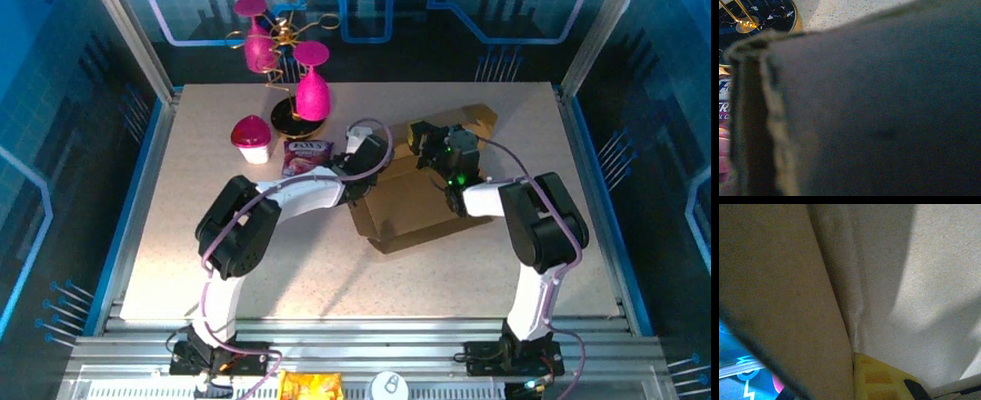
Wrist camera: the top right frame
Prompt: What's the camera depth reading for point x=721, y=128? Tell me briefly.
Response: The depth is 15.2 cm.

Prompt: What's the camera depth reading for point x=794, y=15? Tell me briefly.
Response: The depth is 23.3 cm.

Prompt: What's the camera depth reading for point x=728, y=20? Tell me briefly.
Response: The depth is 24.4 cm.

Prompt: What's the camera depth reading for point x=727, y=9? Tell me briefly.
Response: The depth is 23.7 cm.

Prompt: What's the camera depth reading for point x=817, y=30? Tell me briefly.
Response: The depth is 24.2 cm.

